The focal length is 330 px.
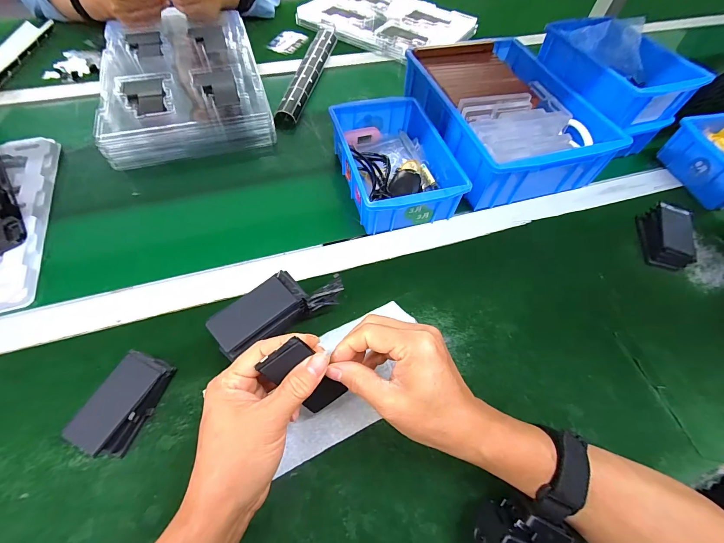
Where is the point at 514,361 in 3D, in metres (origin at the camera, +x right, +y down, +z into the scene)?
(0.159, 0.094, 0.341)

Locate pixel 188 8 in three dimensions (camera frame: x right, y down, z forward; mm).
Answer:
(-320, -486, 602)

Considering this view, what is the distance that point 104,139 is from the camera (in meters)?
0.439

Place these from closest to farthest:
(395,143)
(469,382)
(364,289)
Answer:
(469,382) < (364,289) < (395,143)

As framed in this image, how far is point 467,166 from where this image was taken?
43.7 centimetres

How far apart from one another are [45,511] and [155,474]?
0.081 metres

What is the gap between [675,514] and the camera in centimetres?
22.1

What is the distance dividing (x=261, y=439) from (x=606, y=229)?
49.6 cm

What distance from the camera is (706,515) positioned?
0.737 ft

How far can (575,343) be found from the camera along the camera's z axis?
354 millimetres

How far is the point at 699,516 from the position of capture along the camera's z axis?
0.726ft

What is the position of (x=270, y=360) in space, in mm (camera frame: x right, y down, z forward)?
(-65, 63, 231)

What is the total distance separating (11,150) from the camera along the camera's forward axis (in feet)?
1.488

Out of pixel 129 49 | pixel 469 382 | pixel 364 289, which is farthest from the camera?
pixel 129 49

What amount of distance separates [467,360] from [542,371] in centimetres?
8.0

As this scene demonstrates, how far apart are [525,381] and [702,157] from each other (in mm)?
441

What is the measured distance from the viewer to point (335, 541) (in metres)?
0.254

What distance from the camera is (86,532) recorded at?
0.250m

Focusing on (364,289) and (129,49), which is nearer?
(364,289)

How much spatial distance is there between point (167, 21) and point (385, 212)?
63.7cm

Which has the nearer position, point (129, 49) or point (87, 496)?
point (87, 496)

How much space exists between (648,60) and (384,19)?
0.498 metres

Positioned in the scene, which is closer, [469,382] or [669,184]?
[469,382]
